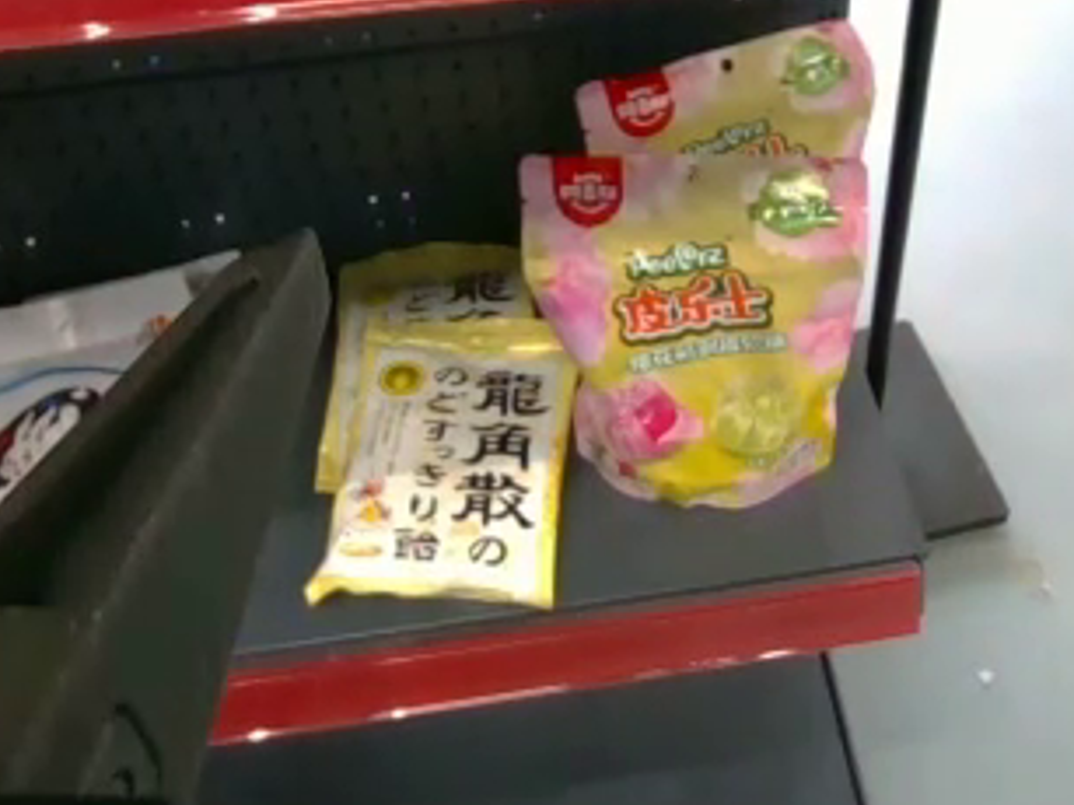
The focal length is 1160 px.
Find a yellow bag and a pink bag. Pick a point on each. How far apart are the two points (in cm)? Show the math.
Yellow bag: pixel (442, 470), depth ≈ 65.2 cm
Pink bag: pixel (694, 330), depth ≈ 59.5 cm
Difference across the image ≈ 16.2 cm
Depth difference = 65.2 - 59.5 = 5.7 cm
Distance = sqrt(difference across the image^2 + depth difference^2) = sqrt(16.2^2 + 5.7^2) = 17.2 cm
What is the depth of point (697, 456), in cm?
63.4
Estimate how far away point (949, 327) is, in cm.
141.4
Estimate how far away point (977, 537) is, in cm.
122.7
